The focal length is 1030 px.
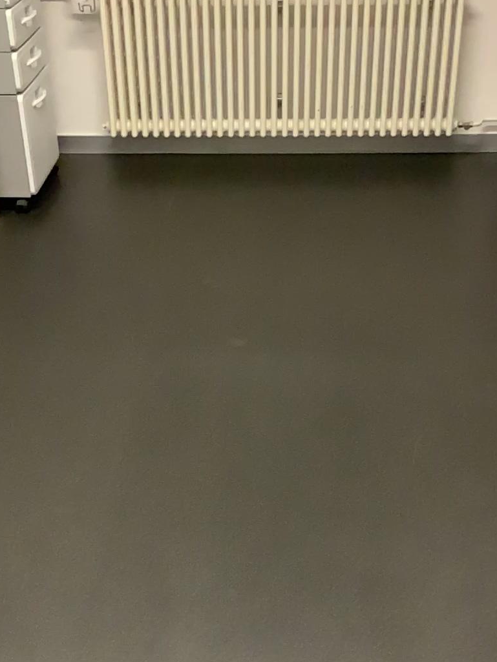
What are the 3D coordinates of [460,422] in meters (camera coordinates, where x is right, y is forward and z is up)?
(0.55, 2.65, -0.24)

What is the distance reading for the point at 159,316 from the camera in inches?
127

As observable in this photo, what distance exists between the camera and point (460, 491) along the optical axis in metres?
2.39

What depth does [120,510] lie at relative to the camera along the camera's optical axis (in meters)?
2.34

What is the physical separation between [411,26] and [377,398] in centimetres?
211

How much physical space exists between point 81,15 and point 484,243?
1.96 m

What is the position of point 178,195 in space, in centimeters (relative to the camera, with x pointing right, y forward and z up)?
(-28, 418, 54)

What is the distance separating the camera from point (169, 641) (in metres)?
1.97

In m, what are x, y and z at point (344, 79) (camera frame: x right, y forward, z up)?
(0.40, 4.41, 1.05)

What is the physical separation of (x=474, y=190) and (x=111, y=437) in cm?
217

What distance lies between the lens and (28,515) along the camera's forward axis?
2328 mm

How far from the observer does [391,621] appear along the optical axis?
79.2 inches

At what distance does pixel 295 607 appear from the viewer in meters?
2.05

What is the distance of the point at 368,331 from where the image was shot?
10.2 feet

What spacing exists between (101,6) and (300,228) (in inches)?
51.6

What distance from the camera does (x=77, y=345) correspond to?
306 cm
